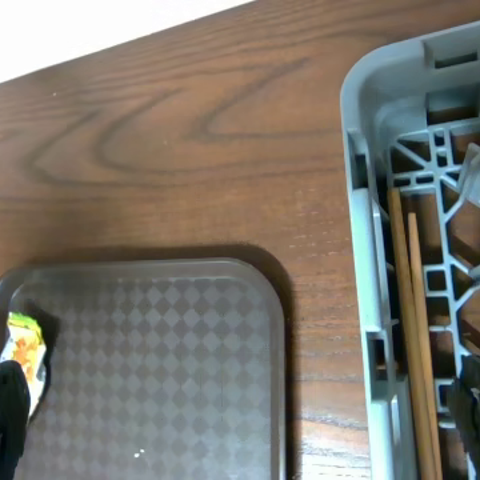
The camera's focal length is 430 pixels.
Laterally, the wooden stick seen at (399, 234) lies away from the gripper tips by 4.0 in right.
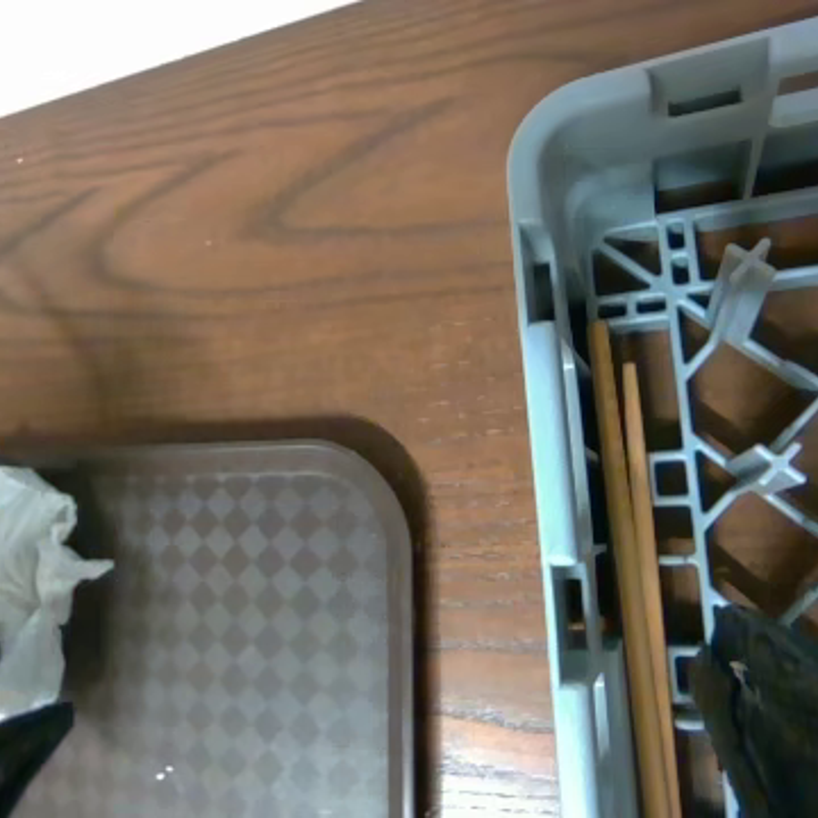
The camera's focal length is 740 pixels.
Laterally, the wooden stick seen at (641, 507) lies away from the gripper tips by 4.4 in right.
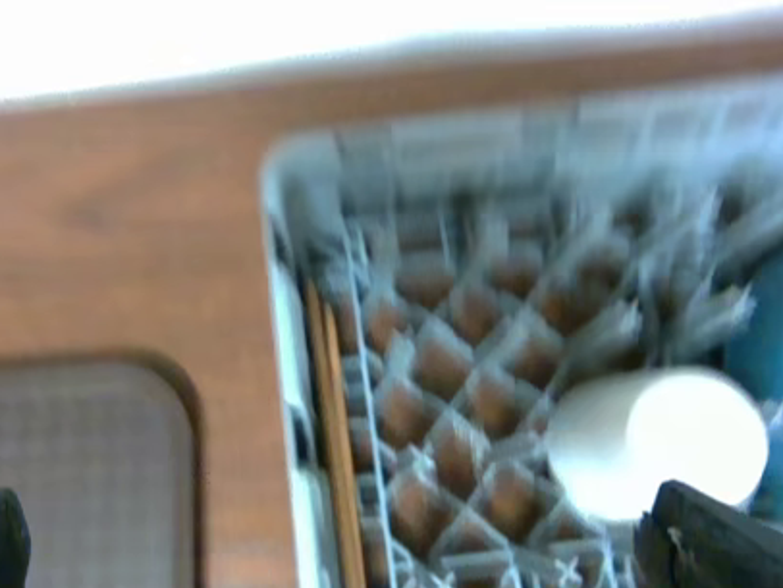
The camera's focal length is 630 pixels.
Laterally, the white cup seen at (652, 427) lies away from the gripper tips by 5.4 in right.
